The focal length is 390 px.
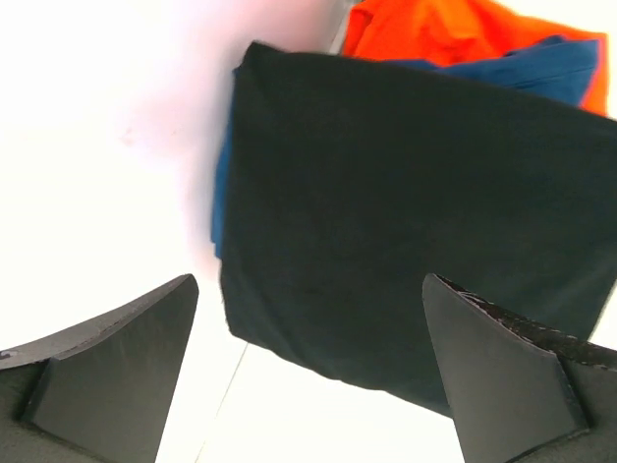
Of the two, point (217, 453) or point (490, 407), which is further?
point (217, 453)

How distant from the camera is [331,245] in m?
0.233

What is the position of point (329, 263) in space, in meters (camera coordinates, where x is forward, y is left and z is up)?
(0.238, -0.012, -0.021)

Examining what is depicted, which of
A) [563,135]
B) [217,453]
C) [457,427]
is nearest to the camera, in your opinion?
[457,427]

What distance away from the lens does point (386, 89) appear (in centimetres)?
21.3

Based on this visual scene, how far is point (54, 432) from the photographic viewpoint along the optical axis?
0.068m

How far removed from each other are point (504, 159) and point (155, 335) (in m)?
0.180

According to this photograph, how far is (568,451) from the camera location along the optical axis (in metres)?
0.066

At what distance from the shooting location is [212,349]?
0.342 m

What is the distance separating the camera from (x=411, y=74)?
0.695 feet

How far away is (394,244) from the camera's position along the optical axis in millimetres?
220

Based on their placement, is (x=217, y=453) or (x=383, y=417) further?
(x=217, y=453)

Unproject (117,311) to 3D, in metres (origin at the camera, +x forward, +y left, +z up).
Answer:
(0.104, 0.053, -0.022)

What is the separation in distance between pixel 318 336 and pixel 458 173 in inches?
5.11

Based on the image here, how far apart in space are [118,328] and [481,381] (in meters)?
0.091

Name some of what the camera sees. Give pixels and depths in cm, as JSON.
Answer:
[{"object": "blue t-shirt", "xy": [546, 65], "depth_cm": 20.2}, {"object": "folded black t-shirt", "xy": [419, 202], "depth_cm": 21.0}, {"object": "orange t-shirt", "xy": [438, 26], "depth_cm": 24.7}]

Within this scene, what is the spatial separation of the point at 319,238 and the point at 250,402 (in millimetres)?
190

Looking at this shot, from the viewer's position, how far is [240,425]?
341mm
